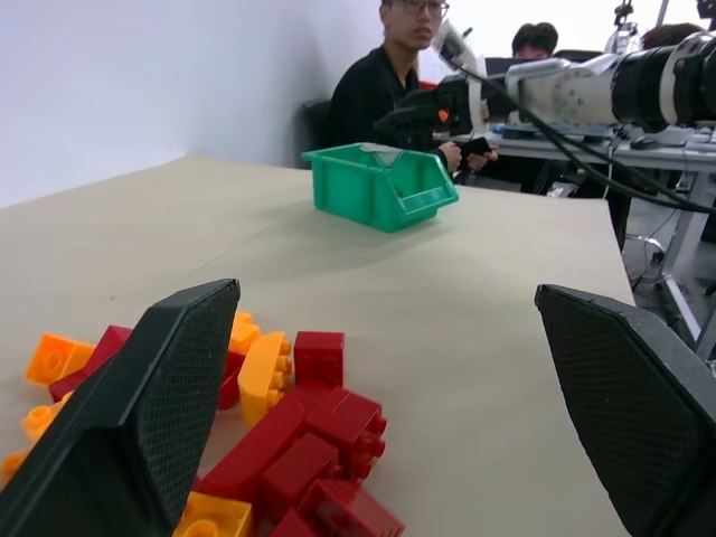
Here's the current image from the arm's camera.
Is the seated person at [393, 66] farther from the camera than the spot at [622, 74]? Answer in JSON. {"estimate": true}
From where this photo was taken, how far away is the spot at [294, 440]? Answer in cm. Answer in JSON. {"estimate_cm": 21.0}
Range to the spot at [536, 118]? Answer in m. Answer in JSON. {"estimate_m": 0.422}
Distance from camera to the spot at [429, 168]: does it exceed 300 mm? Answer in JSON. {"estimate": true}
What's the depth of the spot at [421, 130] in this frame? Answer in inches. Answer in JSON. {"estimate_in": 19.7}
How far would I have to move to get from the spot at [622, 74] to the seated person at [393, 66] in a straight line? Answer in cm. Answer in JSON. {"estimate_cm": 85.4}
